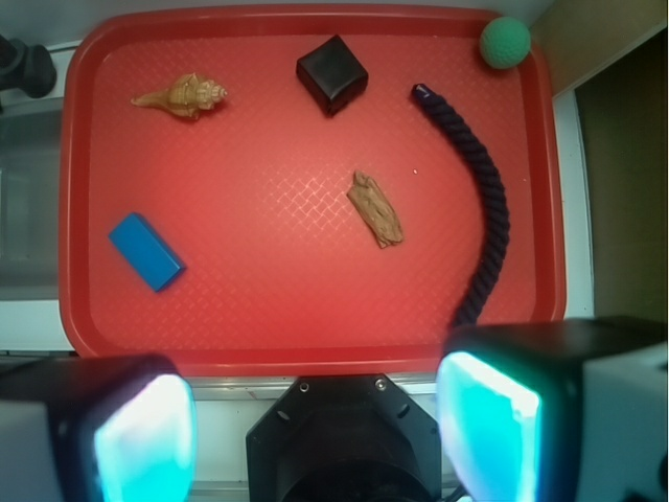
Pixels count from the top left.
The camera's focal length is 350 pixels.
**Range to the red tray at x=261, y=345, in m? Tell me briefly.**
The camera is 0.277 metres from the red tray at x=261, y=345.

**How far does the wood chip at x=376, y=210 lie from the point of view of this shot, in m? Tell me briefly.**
It's 0.268 metres away.

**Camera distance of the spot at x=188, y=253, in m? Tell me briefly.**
It's about 0.276 metres away.

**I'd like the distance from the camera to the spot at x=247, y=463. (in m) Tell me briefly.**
Maybe 0.266 metres.

